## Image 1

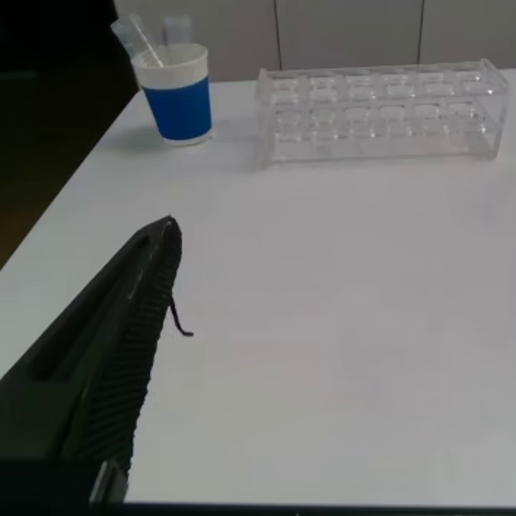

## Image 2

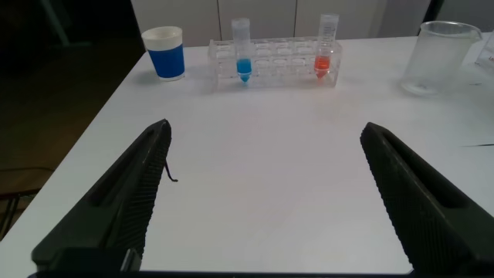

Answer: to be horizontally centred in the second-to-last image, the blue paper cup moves right.
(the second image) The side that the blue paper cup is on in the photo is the left.
